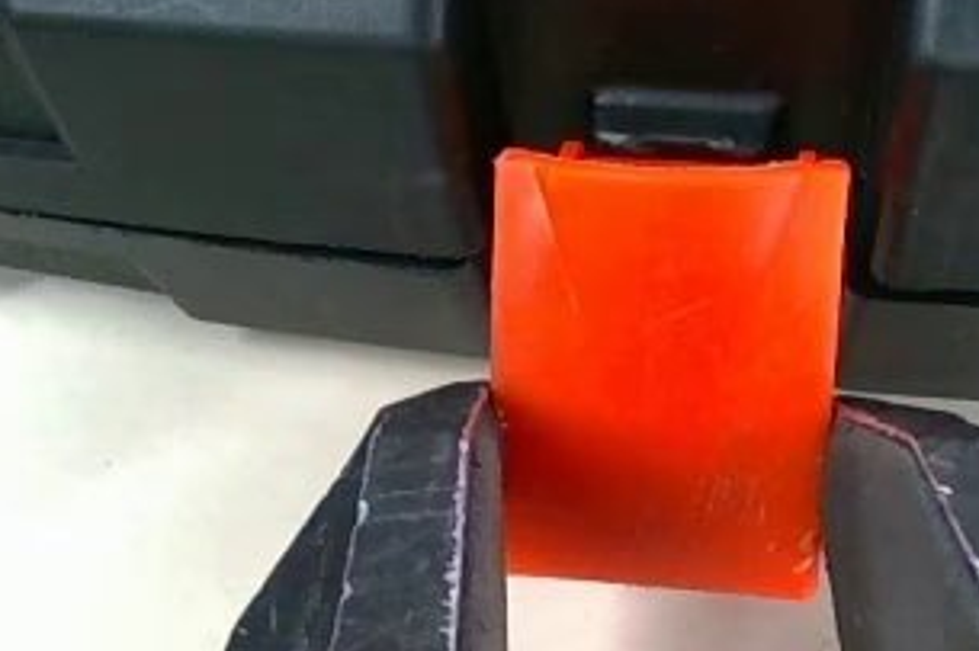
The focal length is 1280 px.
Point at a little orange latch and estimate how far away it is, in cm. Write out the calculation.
Pixel: (666, 293)
Endpoints: (643, 581), (673, 162)
Size in the image = √((673 - 643)² + (581 - 162)²) = 420 px
Actual size ≈ 3.5 cm
Distance = focal length × actual size / size in the image = 1280 × 3.5 / 420 = 10.7 cm
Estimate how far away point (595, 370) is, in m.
0.103
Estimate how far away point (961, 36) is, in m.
0.092
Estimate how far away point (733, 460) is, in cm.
10.2
